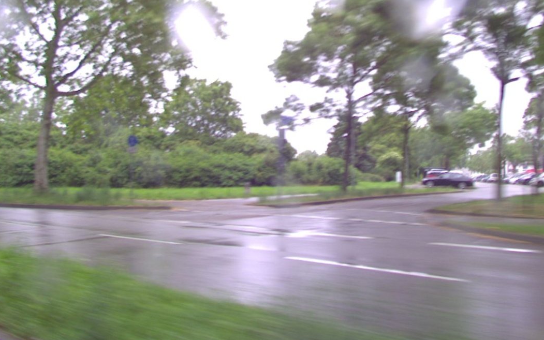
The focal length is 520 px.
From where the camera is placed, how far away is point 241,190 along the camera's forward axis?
1419 inches

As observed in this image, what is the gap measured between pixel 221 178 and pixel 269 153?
4505mm

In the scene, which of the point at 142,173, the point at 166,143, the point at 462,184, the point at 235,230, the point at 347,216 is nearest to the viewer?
the point at 235,230

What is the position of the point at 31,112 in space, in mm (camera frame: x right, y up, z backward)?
(-28722, 6777, -62887)

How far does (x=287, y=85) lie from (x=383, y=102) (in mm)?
6211

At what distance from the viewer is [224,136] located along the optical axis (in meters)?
57.3

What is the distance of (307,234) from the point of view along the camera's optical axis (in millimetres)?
11665

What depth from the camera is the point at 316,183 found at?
43.3 meters

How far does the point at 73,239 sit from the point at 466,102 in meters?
25.8

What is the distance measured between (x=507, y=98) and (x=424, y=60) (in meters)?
4.01

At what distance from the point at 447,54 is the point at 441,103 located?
11130 millimetres

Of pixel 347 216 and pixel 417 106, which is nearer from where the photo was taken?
pixel 347 216

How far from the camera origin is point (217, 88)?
55.5m

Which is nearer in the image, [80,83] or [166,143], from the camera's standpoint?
[80,83]

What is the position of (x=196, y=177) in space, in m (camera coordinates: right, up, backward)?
(-5.70, -0.52, -39.38)

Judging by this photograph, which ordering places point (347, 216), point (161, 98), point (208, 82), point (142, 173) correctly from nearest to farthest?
point (347, 216), point (161, 98), point (142, 173), point (208, 82)

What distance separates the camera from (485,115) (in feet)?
166

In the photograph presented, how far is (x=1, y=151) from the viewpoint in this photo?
5027 cm

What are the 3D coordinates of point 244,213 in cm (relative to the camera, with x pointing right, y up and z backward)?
(-100, -153, -1880)

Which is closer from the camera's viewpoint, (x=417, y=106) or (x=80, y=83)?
(x=80, y=83)

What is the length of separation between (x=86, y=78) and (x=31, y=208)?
8.43 m

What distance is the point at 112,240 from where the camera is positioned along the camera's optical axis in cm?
1146

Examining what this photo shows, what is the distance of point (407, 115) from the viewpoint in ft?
111
